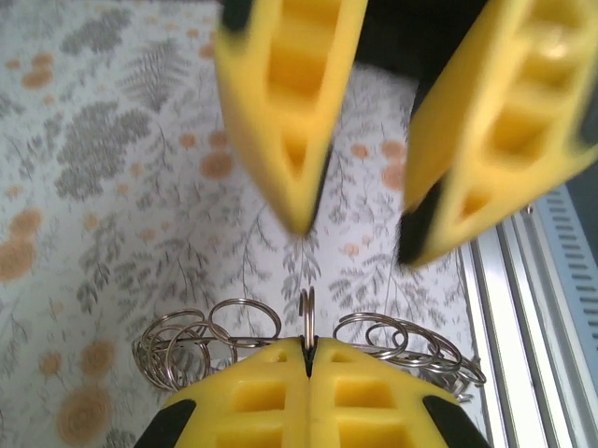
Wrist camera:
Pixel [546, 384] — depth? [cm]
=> 29.1 cm
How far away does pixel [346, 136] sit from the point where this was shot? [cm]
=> 43.2 cm
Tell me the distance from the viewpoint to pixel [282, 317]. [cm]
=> 31.9 cm
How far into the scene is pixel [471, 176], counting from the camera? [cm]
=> 6.5 cm
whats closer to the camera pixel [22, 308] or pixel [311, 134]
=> pixel [311, 134]
